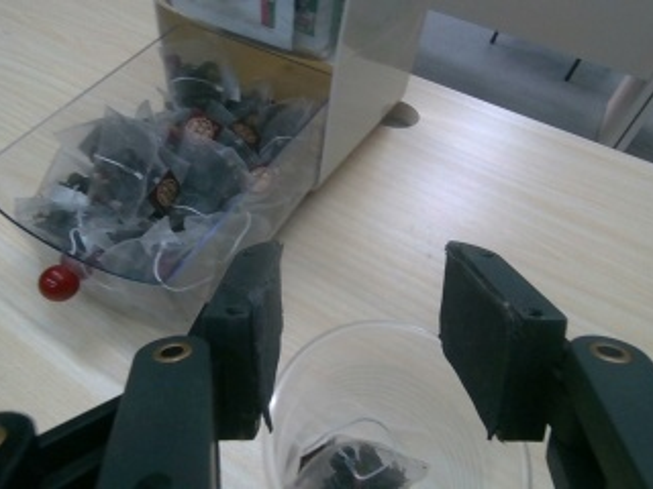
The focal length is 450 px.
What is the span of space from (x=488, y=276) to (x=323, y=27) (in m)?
0.18

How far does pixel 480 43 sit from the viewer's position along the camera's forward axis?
2.05 meters

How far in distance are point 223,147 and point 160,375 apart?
205 millimetres

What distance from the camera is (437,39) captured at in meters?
2.03

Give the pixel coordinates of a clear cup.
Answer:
[380, 406]

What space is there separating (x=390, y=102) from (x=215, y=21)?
0.536 ft

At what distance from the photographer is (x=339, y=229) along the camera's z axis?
0.29 meters

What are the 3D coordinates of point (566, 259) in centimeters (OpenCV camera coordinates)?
(16.3, 1.0, 30.2)

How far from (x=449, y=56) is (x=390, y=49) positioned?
72.72 inches

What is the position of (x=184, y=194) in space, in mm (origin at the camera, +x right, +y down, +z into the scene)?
(-79, -28, 247)

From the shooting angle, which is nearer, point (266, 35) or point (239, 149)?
point (266, 35)

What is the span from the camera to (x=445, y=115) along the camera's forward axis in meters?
0.41

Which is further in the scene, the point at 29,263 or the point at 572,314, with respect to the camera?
the point at 572,314

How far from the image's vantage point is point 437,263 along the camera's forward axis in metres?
0.28

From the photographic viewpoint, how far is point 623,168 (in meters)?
0.38

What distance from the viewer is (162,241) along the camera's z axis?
0.20 m

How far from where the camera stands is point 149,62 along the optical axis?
0.873 ft
